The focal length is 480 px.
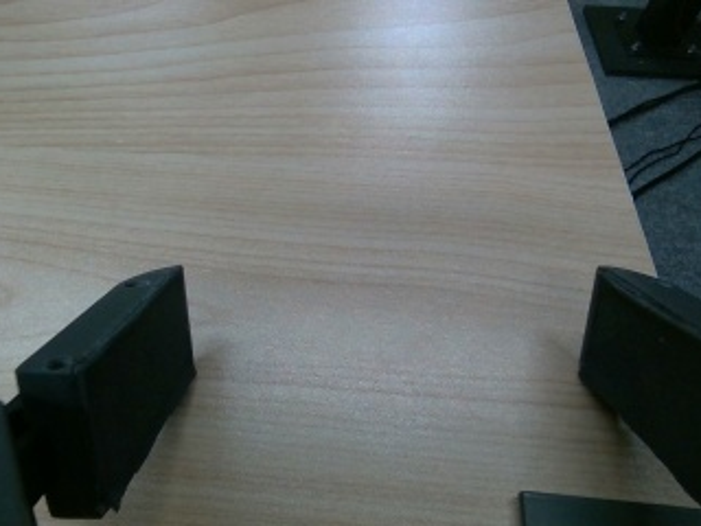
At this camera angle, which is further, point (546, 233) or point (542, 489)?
point (546, 233)

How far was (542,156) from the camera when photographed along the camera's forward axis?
0.133 metres

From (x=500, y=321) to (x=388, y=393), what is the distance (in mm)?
30

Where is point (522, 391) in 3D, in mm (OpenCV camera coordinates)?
(35, 26, 98)

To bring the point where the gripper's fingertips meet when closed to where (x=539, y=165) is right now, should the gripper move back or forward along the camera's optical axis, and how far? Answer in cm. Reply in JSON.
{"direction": "forward", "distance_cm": 1.9}

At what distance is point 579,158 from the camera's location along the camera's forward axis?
13.3 cm

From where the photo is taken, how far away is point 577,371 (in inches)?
3.95

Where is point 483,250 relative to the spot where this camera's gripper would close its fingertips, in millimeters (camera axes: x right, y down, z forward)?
(24, -9, 4)

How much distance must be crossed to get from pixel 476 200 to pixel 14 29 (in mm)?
171

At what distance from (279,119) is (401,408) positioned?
0.091 metres

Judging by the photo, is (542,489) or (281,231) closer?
(542,489)

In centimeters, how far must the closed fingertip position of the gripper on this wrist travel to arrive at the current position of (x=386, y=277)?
0.3

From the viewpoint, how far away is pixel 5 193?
126 millimetres

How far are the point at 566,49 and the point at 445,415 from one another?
0.436 ft

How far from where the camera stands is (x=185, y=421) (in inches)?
3.73

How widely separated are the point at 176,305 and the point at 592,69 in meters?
1.349

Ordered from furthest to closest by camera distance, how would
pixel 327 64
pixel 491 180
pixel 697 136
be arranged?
pixel 697 136 > pixel 327 64 > pixel 491 180

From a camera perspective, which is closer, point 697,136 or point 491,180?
point 491,180

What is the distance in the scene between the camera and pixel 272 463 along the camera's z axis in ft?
0.297

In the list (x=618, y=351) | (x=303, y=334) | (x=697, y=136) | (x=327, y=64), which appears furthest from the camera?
(x=697, y=136)

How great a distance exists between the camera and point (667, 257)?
2.932 feet

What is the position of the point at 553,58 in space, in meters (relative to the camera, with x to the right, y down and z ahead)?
(0.067, -0.068, 0.158)

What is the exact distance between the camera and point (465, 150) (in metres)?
0.135

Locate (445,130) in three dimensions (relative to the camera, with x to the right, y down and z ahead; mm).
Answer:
(28, -39, 139)

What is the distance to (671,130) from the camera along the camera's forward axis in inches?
42.19

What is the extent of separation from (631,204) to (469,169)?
1.68 inches

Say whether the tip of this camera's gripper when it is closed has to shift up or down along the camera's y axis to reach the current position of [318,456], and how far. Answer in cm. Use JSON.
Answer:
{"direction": "down", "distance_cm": 3.1}
